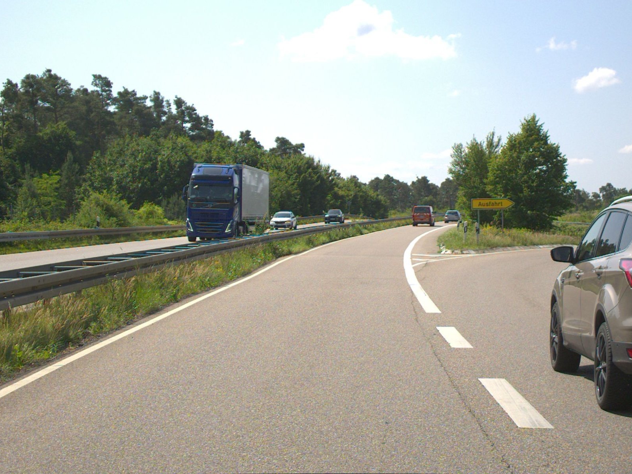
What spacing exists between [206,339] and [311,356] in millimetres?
2459

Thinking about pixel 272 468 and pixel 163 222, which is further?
pixel 163 222

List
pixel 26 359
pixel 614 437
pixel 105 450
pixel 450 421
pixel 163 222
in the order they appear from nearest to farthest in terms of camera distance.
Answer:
pixel 105 450
pixel 614 437
pixel 450 421
pixel 26 359
pixel 163 222

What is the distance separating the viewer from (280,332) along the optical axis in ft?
57.5

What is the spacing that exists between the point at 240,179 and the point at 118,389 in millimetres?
57833

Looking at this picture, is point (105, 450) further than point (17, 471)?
Yes

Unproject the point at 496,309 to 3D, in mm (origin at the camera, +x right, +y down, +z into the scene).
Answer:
(2973, 1195, 22285)

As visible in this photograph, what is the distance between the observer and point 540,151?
73.2m

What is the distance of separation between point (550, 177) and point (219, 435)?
64581 mm

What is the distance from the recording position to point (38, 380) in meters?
12.5

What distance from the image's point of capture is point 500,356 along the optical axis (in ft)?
48.7

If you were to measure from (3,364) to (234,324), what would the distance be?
20.7ft

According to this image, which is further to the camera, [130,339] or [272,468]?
[130,339]

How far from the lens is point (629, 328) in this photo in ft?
33.0

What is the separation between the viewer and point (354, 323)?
1911 cm

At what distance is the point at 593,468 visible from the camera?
27.3 feet

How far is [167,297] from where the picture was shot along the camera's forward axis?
70.0 ft

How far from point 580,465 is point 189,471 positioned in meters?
2.39

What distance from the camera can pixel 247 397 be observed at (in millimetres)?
11367

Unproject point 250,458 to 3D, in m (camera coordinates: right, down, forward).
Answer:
(-0.42, 1.40, 8.62)

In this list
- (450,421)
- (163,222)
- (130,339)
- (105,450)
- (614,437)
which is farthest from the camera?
(163,222)

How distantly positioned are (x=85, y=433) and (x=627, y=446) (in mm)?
3759

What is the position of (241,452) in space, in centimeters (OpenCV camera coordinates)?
(-49, 139, 880)
